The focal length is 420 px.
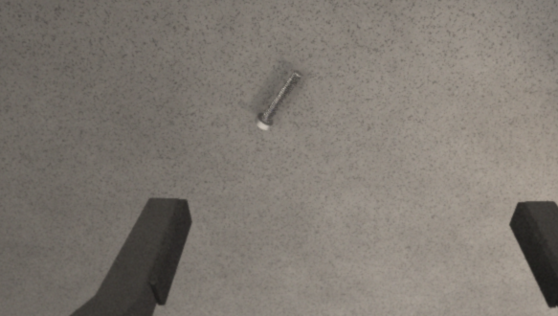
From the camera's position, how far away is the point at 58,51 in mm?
255

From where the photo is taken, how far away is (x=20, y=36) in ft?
0.824

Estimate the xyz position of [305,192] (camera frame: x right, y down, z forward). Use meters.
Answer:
(0.020, 0.026, 0.312)

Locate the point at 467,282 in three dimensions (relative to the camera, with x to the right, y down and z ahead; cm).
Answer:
(16.7, 11.1, 36.7)

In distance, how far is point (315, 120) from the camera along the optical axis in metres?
0.272

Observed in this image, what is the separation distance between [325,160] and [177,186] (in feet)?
0.359

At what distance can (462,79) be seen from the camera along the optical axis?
246 millimetres

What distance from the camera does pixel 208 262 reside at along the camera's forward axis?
1.208ft

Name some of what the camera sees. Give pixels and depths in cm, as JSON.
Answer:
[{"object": "bolt", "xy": [278, 101], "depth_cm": 25.6}]

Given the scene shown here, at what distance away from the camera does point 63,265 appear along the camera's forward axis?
0.380 metres

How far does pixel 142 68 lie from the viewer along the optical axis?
25.8cm

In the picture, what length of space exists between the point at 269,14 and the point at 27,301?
1.161 ft

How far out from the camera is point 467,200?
307 millimetres

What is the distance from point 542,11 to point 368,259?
227 mm
